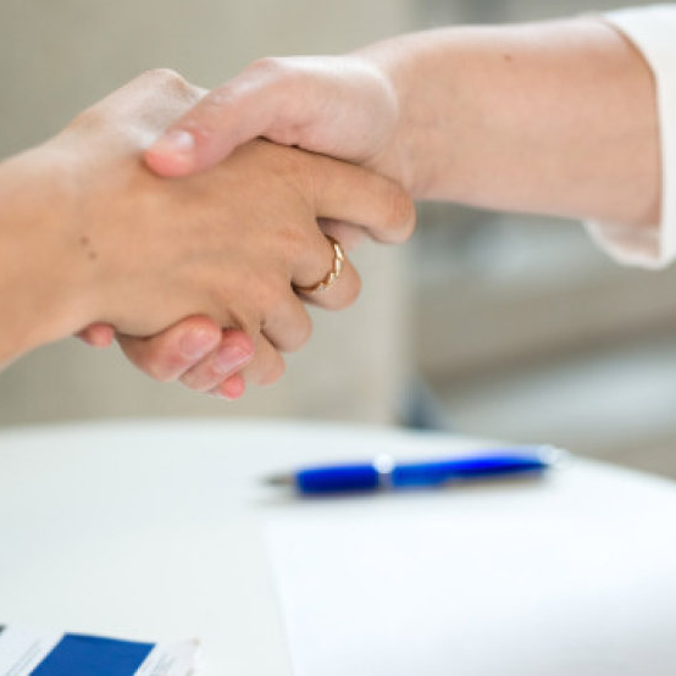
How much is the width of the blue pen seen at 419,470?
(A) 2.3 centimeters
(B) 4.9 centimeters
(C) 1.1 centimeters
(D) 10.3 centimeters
C
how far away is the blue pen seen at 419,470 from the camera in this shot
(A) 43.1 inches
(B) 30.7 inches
B
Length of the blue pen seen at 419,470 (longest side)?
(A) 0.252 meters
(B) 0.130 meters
B
